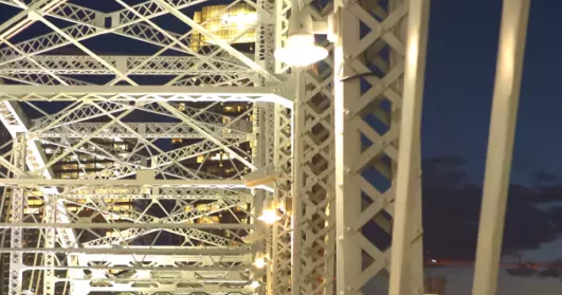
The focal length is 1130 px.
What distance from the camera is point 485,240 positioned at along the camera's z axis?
4848 millimetres

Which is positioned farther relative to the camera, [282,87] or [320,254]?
[282,87]

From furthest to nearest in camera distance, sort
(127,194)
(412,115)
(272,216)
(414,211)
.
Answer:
(127,194), (272,216), (414,211), (412,115)

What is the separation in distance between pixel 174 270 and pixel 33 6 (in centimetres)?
4503

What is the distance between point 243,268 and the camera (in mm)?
63561

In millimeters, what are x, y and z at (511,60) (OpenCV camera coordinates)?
(882, -331, 4378)

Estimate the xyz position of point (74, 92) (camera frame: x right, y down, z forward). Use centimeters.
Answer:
(-467, -124, 2558)

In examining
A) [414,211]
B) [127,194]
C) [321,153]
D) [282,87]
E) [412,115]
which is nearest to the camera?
[412,115]

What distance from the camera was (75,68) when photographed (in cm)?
3805

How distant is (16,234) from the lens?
55800mm

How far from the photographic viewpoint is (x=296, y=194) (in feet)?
63.1

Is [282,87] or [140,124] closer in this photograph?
[282,87]

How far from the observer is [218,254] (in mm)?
57958

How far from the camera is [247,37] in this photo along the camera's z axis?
142 ft

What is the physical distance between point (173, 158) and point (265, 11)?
18.3m

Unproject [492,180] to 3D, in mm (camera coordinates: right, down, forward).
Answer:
(860, 134, 4630)

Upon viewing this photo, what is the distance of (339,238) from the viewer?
995 centimetres

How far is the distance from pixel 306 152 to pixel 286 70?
7860 mm

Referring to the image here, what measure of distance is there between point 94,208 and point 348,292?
52693mm

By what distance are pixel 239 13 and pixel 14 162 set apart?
12.2 meters

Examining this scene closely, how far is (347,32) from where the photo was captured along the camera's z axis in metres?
10.1

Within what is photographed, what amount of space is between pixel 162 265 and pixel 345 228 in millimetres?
70199
